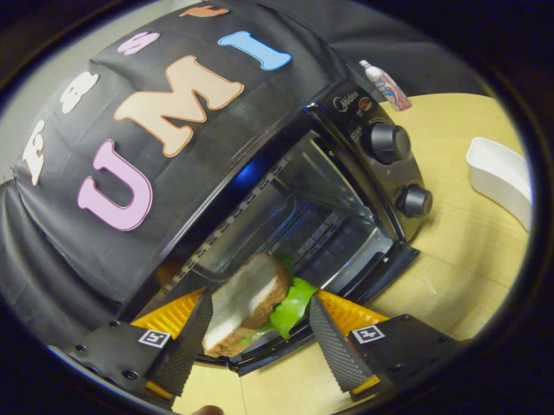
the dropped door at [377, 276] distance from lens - 15.5 cm
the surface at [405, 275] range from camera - 15.2 cm
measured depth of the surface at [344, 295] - 16.1 cm
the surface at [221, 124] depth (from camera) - 52.5 cm
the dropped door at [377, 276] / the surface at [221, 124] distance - 59.2 cm
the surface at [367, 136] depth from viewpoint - 10.8 cm
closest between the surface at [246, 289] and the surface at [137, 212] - the surface at [246, 289]
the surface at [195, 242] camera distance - 9.8 cm
